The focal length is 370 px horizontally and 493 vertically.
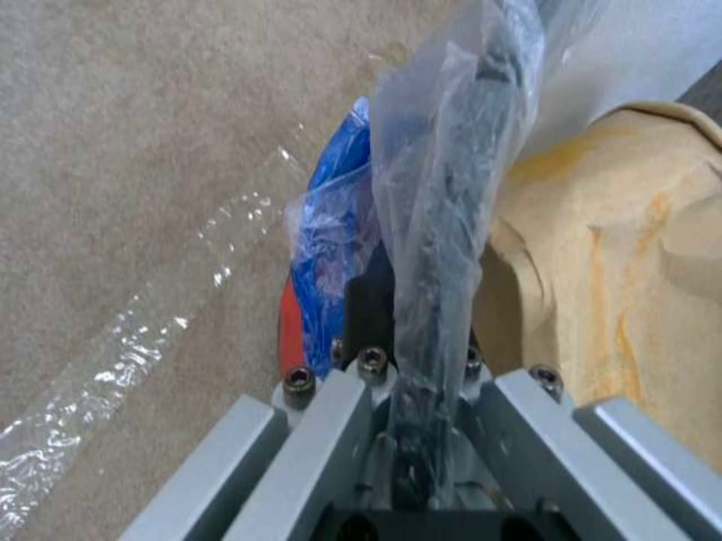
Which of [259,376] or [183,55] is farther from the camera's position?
[183,55]

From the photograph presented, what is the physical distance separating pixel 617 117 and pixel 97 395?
0.343 metres

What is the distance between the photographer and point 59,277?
0.928ft

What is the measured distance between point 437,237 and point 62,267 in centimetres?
32.0

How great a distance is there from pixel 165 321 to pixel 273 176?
154 millimetres

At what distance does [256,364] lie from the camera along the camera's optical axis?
330 millimetres

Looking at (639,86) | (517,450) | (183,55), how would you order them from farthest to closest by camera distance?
1. (183,55)
2. (639,86)
3. (517,450)

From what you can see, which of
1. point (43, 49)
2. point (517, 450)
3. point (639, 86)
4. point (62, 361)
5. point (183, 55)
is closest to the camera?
point (517, 450)

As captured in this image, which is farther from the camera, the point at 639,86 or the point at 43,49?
the point at 43,49

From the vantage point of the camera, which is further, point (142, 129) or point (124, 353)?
point (142, 129)

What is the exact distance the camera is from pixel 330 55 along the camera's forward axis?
1.582ft

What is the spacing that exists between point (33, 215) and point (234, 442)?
1.058ft

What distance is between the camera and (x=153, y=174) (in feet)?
1.102

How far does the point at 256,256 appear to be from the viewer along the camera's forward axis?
1.173 feet

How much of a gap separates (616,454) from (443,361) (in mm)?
36

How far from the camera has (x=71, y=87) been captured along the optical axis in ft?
1.064

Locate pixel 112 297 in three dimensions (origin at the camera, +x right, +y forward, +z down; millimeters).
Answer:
(-201, 295, 17)

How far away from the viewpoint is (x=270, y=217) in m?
0.376

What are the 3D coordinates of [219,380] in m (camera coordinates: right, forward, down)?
(-0.121, 0.313, 0.071)

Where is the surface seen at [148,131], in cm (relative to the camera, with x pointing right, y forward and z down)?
(-20.1, 34.5, -9.8)

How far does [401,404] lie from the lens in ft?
0.291

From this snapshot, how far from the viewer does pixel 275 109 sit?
0.417 metres
